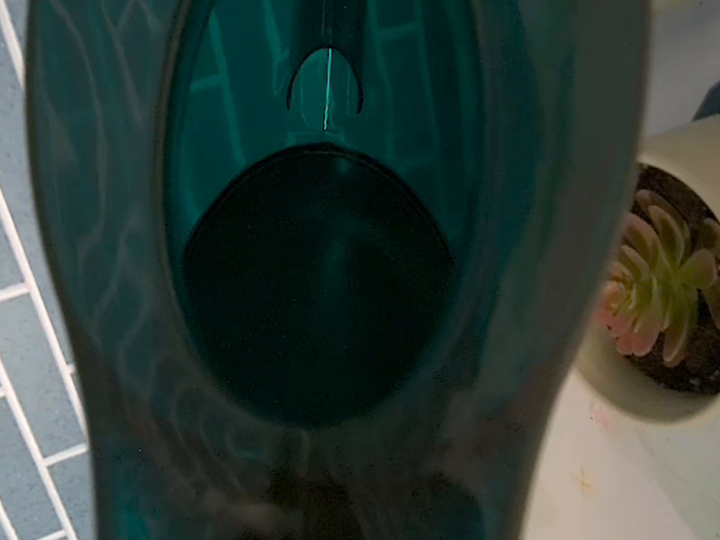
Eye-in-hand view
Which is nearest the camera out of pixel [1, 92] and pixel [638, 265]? pixel [638, 265]
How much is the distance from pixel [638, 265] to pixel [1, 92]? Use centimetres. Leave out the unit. 35.7
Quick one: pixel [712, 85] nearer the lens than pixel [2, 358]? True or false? true
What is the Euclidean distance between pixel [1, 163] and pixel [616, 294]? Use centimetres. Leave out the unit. 35.3
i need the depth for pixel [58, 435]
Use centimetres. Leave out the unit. 42.4
